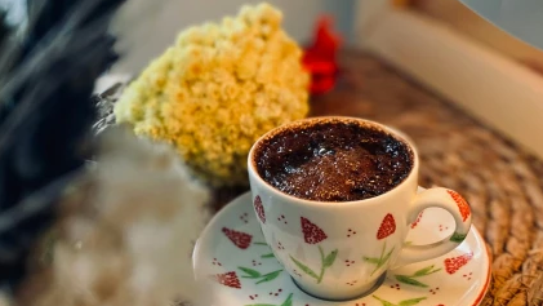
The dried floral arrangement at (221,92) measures 3.1 inches across.
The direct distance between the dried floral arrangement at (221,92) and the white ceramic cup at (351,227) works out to 4.1 inches.
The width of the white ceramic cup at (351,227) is 2.7 inches.
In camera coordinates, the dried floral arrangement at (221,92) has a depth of 19.1 inches.
